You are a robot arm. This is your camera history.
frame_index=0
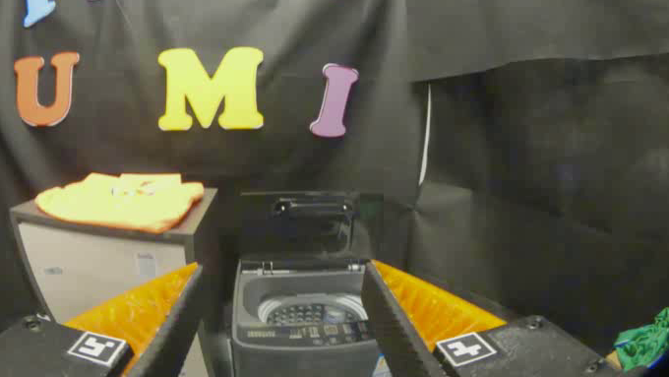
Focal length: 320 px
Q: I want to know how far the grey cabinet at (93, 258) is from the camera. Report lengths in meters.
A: 0.431 m
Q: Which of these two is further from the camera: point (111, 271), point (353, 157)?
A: point (353, 157)
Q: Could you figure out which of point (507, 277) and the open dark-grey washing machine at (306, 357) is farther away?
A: point (507, 277)
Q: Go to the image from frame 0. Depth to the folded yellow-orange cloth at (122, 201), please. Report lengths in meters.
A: 0.497 m
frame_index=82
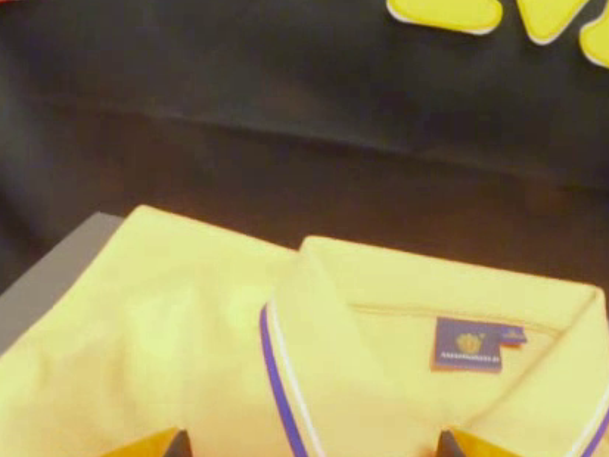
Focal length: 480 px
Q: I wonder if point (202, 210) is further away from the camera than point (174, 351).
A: yes
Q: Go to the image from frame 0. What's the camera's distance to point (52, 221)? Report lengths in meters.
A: 0.386 m
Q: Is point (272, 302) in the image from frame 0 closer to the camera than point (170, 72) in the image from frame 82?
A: no
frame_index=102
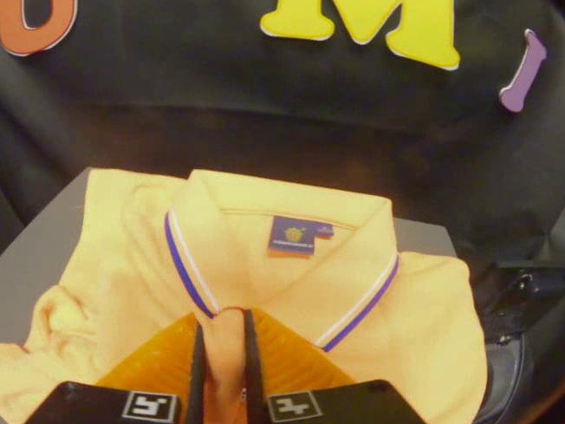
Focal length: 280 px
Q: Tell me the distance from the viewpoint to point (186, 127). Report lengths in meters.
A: 0.508 m
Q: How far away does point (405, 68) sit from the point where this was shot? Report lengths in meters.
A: 0.405 m
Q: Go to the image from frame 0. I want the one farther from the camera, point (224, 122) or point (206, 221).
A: point (224, 122)
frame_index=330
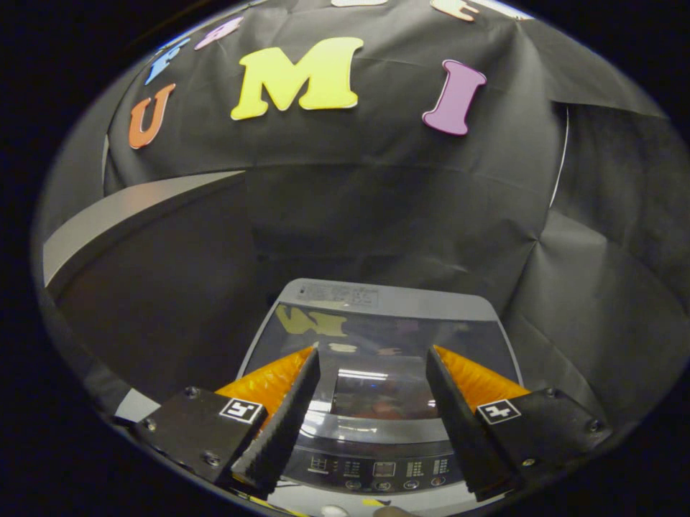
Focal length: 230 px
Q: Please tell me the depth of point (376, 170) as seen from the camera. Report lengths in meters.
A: 0.598 m
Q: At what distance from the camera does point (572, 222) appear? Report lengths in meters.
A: 0.384 m
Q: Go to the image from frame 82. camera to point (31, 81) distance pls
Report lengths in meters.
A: 0.532 m
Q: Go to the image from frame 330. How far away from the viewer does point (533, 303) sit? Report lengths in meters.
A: 0.510 m
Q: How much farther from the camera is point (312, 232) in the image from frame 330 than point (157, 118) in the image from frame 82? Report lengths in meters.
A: 0.188 m
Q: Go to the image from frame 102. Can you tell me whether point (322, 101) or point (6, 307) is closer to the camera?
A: point (6, 307)
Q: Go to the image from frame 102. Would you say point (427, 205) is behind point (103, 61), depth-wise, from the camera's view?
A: yes
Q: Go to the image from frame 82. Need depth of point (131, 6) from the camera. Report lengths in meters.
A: 0.465 m
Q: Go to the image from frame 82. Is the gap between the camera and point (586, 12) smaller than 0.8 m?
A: yes
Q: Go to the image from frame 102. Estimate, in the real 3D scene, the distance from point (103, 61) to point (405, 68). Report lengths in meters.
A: 0.572 m
